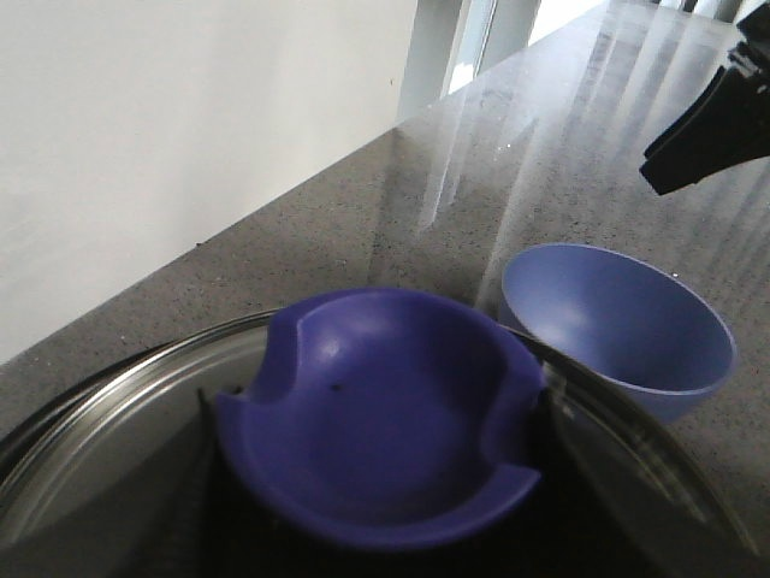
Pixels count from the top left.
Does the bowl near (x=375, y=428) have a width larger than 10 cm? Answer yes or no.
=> no
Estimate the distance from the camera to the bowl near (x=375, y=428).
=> 10.9 cm
